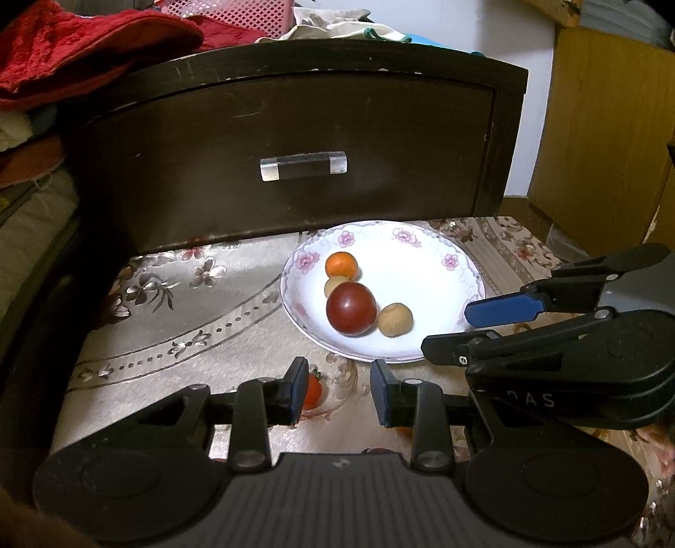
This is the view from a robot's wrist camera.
Relative to the camera, the surface at (268, 92) sits at a depth of 252 mm.
The image puts the surface at (385, 47) at a depth of 233 mm.
Between the surface at (556, 222) and the surface at (258, 264), the one lying at greater depth is the surface at (556, 222).
